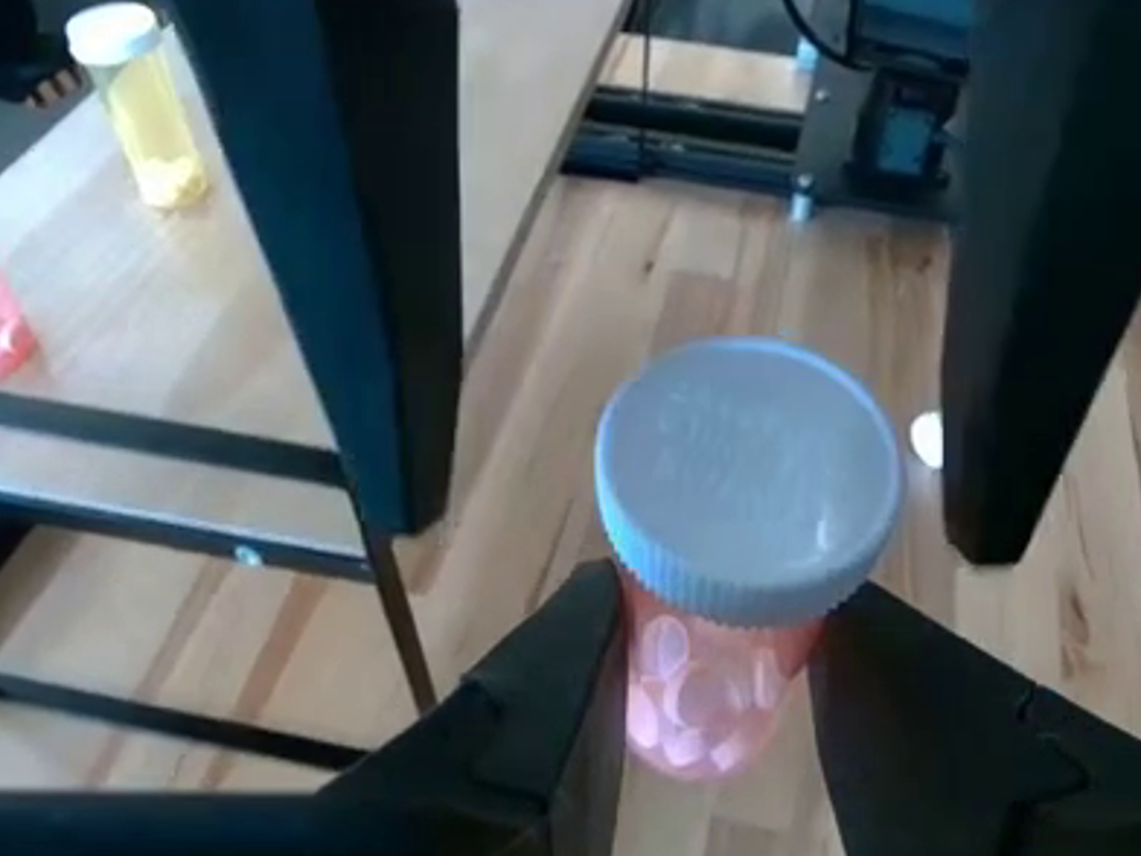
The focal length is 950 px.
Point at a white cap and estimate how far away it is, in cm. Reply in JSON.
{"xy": [746, 449], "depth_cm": 8.1}
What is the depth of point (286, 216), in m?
0.070
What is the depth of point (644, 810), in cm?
34.9
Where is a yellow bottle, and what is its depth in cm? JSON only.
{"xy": [112, 33], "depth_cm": 29.8}
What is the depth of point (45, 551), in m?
0.413
